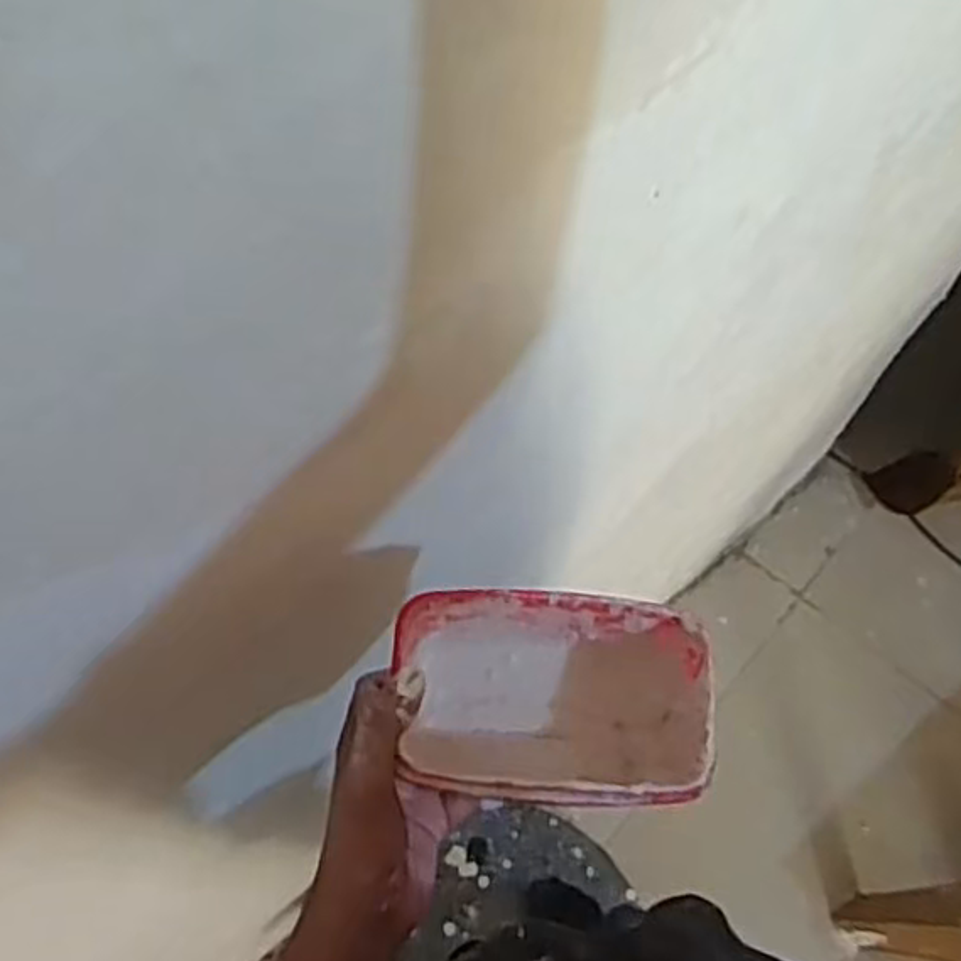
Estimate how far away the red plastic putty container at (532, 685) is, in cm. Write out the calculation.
Edge pixels: (390, 668), (712, 668)
Real size: about 16.6 cm
Size in the image = 712 - 390 = 322 px
Focal length: about 1090 px
Distance from the camera = focal length * real size / size in the image = 1090 * 16.6 / 322 = 56.2 cm
